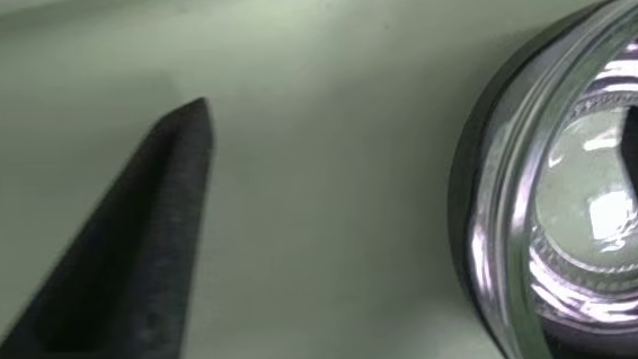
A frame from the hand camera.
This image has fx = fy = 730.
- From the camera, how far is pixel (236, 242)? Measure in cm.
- Looks like 14.8 cm.
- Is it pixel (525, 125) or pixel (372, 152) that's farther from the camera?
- Pixel (372, 152) sits farther back.
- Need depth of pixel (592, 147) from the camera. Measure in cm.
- Roughly 14.8 cm.
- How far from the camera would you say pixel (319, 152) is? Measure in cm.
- Depth: 14.7 cm.
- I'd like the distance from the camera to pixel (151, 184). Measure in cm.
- Looks like 10.0 cm.
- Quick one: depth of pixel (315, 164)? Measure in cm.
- About 14.7 cm.
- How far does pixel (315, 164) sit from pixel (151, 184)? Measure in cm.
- Close to 5.2 cm.
